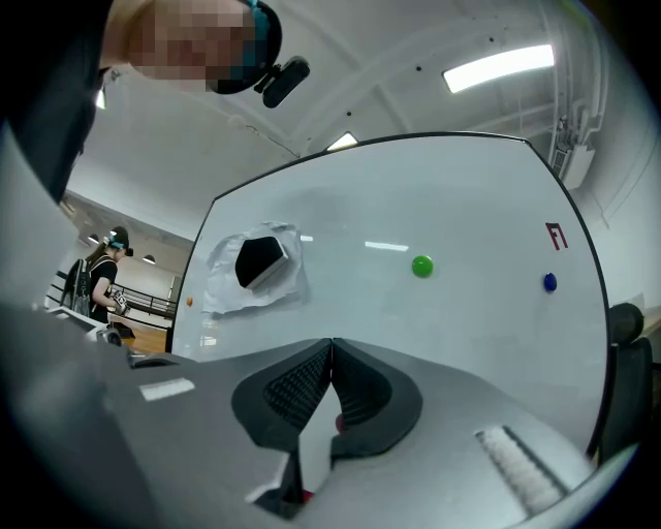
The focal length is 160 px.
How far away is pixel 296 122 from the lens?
1.786 metres

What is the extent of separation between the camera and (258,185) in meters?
0.467

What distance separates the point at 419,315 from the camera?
19.0 cm

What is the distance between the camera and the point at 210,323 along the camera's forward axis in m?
0.320

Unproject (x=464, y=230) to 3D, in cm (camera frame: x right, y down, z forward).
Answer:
(21.3, -4.9, 20.5)

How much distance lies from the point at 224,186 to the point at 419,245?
139.28 inches

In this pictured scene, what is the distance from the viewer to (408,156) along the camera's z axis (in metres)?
0.298

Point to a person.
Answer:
(100,284)

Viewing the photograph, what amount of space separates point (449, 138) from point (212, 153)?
10.628ft

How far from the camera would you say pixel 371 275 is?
234 millimetres

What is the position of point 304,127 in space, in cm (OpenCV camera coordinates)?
(-41.1, -196.3, 185.0)

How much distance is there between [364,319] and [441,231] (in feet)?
0.606

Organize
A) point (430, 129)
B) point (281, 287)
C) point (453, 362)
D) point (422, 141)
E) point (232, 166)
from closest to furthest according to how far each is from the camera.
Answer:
point (453, 362)
point (281, 287)
point (422, 141)
point (430, 129)
point (232, 166)

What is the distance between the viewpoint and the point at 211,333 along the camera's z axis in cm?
30.8

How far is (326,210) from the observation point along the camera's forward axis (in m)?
0.313

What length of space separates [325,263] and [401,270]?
12.4 cm

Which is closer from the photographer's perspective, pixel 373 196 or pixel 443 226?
pixel 443 226

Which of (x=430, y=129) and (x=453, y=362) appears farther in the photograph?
(x=430, y=129)
